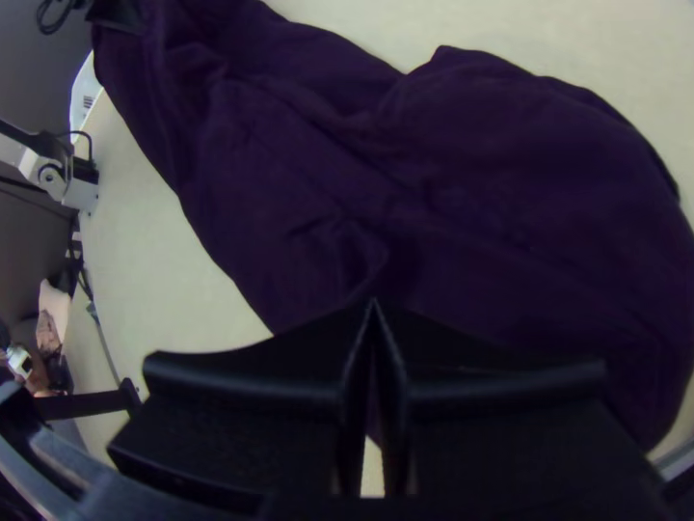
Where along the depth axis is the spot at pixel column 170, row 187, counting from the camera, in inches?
12.2 inches, roughly.

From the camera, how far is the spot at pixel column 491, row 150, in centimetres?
I'd say 13.6 centimetres.

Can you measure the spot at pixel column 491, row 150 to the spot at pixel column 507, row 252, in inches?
Approximately 1.9 inches.

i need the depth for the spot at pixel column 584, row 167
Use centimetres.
The depth is 11.6 centimetres.

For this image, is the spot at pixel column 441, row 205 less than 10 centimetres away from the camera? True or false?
False

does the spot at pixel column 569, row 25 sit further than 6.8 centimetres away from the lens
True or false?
True

